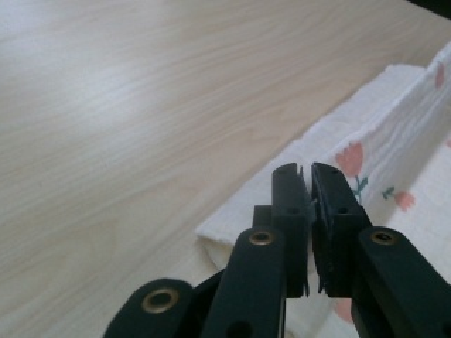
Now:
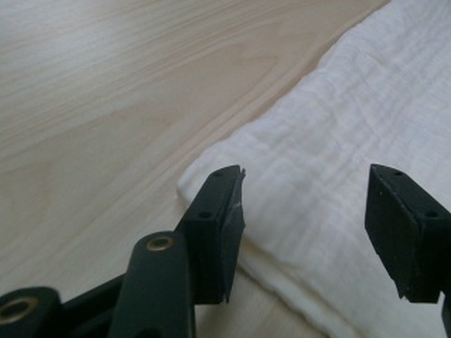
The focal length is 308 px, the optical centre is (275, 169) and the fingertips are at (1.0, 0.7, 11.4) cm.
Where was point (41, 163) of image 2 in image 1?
[110, 220]
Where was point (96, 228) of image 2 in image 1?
[146, 267]
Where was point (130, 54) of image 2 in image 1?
[171, 140]
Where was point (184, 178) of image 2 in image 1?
[208, 230]
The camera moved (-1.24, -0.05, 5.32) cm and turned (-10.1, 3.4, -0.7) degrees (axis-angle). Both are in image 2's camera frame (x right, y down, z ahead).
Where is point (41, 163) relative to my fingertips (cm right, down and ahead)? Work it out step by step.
Match in image 1: (110, 220)
Lens distortion: small
Corrected for the turn = (110, 220) rotated by (10.1, -3.4, 0.7) degrees = (88, 164)
Shift in x = 88 − 41 = 47 px
Pixels from centre = 88 − 275 = -187 px
Depth = (focal length × move right − pixels from centre × move ahead) ÷ shift = (308 × (-1.24) − (-187) × 5.32) ÷ 47 = (-381.92 − (-994.84)) ÷ 47 = 612.92 ÷ 47 = 13.0 cm
Right of the camera = (x − centre x) × depth ÷ focal length = (41 − 275) × 13.0 ÷ 308 = -9.9 cm
Down from the camera = (y − centre y) × depth ÷ focal length = (163 − 169) × 13.0 ÷ 308 = -0.3 cm
Offset = (right, down, depth) − fingertips = (-9.9, -0.3, 13.0) − (1.0, 0.7, 11.4) = (-10.9, -1.0, 1.6) cm
Between the fingers? no
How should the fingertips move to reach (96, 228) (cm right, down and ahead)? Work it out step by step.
Match in image 1: (146, 267)
Lens distortion: small
Corrected for the turn = (146, 267) rotated by (10.1, -3.4, 0.7) degrees = (129, 210)
Shift in x = 129 − 96 = 33 px
Pixels from centre = 129 − 275 = -146 px
Depth = (focal length × move right − pixels from centre × move ahead) ÷ shift = (308 × (-1.24) − (-146) × 5.32) ÷ 33 = (-381.92 − (-776.72)) ÷ 33 = 394.8 ÷ 33 = 12.0 cm
Right of the camera = (x − centre x) × depth ÷ focal length = (96 − 275) × 12.0 ÷ 308 = -7.0 cm
Down from the camera = (y − centre y) × depth ÷ focal length = (228 − 169) × 12.0 ÷ 308 = 2.3 cm
Offset = (right, down, depth) − fingertips = (-7.0, 2.3, 12.0) − (1.0, 0.7, 11.4) = (-8.0, 1.6, 0.6) cm
Between the fingers? no
